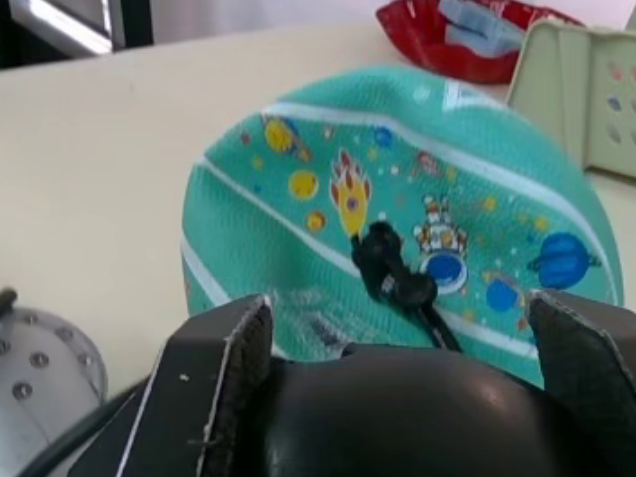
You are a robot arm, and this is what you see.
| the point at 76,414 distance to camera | 22.8 centimetres |
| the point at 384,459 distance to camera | 6.6 centimetres |
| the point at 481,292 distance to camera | 23.9 centimetres |
